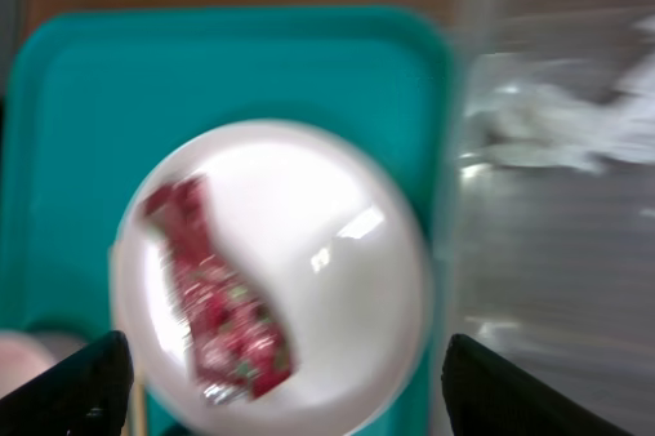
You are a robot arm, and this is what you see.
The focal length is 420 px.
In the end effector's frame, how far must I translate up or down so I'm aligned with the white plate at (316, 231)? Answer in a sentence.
Shift 4.6 cm down.

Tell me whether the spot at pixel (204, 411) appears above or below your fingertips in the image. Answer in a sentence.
The spot at pixel (204, 411) appears below the fingertips in the image.

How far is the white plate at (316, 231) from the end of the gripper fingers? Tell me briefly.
Around 15.1 cm, I'd say.

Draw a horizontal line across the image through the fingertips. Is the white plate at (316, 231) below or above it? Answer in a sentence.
The white plate at (316, 231) appears above the fingertips in the image.

